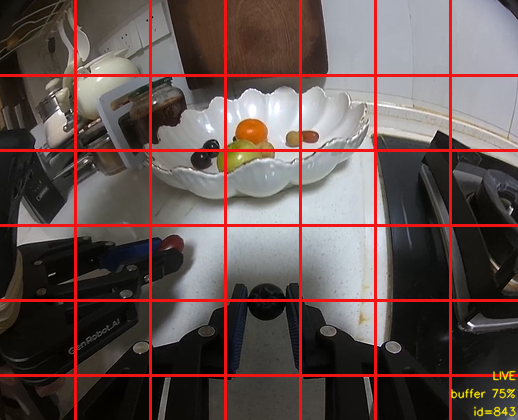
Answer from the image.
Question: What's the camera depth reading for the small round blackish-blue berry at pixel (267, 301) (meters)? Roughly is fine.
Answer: 0.11 meters

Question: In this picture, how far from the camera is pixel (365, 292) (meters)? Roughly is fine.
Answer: 0.14 meters

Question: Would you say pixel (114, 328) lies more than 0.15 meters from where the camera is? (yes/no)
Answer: no

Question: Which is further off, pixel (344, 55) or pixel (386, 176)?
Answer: pixel (344, 55)

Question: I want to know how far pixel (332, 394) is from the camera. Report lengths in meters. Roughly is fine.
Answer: 0.04 meters

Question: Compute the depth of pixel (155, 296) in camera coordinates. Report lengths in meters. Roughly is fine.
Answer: 0.17 meters

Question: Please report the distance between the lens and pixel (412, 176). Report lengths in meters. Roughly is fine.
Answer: 0.22 meters

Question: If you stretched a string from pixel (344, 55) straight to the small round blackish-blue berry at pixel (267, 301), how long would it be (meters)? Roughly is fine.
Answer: 0.38 meters

